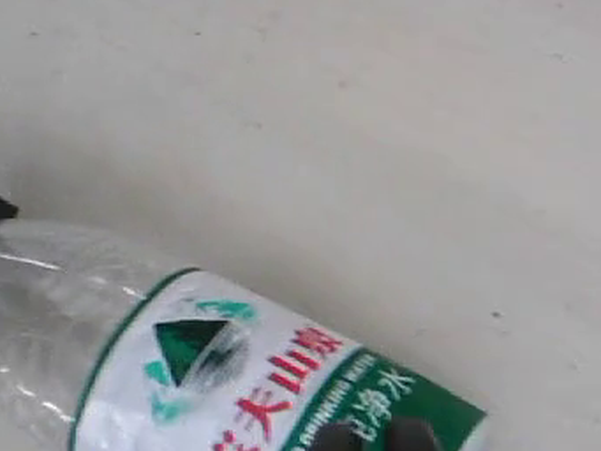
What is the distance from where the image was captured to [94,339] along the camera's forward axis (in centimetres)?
24.4

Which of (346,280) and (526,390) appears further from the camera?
(346,280)

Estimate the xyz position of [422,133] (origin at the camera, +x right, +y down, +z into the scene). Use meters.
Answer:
(0.038, -0.029, 0.268)

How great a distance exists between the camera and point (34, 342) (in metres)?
0.256

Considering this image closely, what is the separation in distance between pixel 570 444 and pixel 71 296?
0.486ft

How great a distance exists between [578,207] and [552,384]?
5.2cm

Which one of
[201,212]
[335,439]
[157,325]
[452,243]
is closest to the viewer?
[335,439]

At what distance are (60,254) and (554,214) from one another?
148 mm

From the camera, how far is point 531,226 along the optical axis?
0.826 ft

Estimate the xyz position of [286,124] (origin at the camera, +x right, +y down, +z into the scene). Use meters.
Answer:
(-0.004, -0.033, 0.284)

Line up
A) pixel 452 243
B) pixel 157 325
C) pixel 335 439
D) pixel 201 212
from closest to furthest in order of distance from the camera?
pixel 335 439, pixel 157 325, pixel 452 243, pixel 201 212

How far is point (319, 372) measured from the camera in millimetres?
227

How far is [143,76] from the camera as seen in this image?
30.5 centimetres

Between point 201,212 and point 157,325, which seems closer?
point 157,325

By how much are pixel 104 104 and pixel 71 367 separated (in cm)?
10.2

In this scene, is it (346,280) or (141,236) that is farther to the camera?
(141,236)

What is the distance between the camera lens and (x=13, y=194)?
314 millimetres

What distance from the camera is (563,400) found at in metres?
0.241

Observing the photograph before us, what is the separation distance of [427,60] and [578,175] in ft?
0.196

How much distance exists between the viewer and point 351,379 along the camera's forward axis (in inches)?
8.90

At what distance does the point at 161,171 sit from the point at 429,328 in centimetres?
10.5

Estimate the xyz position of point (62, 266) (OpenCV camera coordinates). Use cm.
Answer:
(-7.0, 1.2, 26.6)

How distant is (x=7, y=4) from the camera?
32.8 centimetres
